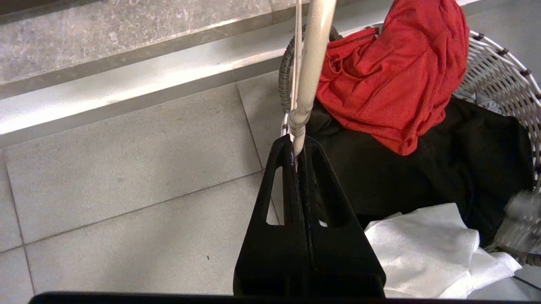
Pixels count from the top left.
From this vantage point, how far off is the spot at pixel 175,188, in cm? 68.2 centimeters
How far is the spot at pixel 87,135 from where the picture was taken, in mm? 686 millimeters
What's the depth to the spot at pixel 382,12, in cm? 57.1 centimeters
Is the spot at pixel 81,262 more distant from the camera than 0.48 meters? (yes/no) Yes
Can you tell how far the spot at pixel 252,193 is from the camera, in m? 0.688 meters
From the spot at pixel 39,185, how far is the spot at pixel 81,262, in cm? 21.8 centimeters
